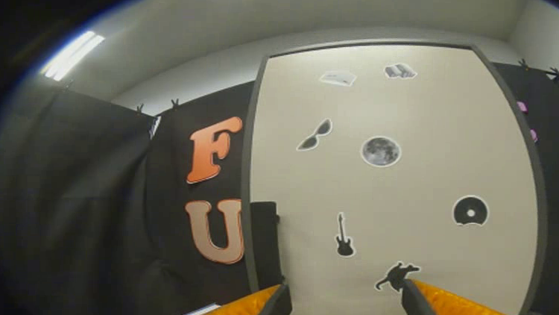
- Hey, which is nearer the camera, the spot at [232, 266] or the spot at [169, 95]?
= spot at [232, 266]
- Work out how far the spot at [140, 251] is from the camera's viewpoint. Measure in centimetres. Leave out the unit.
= 97
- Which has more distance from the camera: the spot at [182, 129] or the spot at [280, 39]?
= spot at [280, 39]
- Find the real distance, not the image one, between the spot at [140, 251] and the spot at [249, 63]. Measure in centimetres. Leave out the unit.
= 193
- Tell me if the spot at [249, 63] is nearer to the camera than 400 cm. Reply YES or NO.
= YES
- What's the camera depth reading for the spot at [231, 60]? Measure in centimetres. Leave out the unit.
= 227
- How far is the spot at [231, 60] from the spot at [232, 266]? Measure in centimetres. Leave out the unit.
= 215
